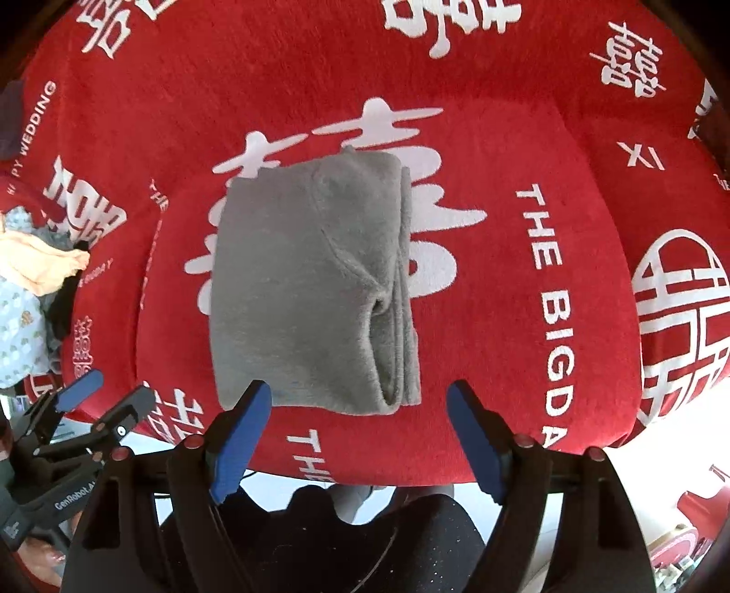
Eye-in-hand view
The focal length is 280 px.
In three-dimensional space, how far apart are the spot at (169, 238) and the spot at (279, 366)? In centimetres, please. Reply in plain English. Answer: The actual distance between the spot at (169, 238) and the spot at (279, 366) is close to 35.9 cm.
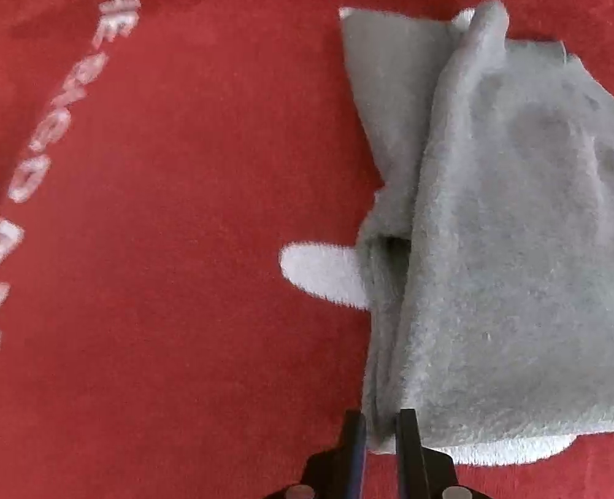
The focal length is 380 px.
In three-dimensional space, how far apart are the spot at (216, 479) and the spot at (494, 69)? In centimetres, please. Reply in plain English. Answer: The actual distance between the spot at (216, 479) and the spot at (494, 69) is close to 28.5 cm.
